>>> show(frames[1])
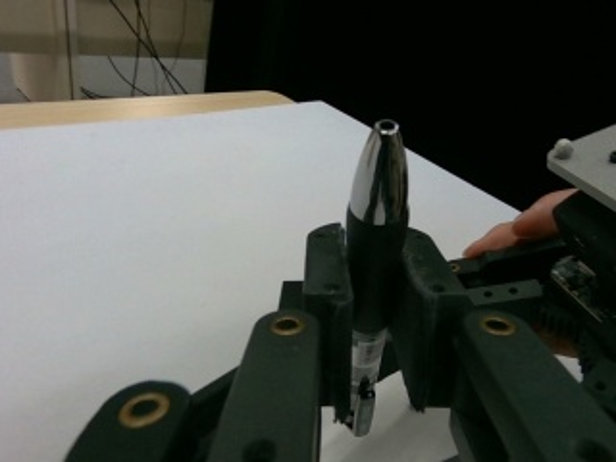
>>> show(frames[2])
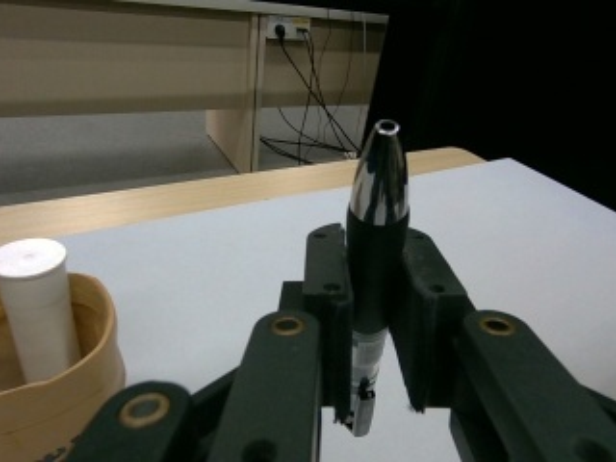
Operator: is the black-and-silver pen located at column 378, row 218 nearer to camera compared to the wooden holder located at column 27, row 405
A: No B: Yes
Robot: B
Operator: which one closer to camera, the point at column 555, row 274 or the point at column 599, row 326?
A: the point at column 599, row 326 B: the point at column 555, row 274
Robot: A
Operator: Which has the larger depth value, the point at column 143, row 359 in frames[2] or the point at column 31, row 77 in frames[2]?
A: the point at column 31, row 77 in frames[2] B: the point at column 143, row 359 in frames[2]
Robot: A
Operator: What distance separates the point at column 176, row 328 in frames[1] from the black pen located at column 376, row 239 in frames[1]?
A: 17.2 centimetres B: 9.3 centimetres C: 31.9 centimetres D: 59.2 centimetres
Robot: A
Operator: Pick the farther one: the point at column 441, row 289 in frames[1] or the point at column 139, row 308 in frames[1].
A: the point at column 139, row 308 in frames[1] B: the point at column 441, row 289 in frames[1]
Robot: A
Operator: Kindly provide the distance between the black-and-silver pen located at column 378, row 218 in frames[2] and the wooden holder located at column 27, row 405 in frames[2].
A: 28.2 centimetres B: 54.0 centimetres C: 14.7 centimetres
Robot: C
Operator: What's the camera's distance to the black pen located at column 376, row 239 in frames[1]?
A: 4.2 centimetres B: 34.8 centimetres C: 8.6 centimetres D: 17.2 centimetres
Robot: C
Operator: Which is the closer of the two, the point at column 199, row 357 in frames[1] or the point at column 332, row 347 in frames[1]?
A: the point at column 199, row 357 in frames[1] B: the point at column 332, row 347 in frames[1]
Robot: B
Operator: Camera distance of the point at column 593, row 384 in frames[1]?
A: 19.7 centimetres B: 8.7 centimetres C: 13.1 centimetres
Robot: C
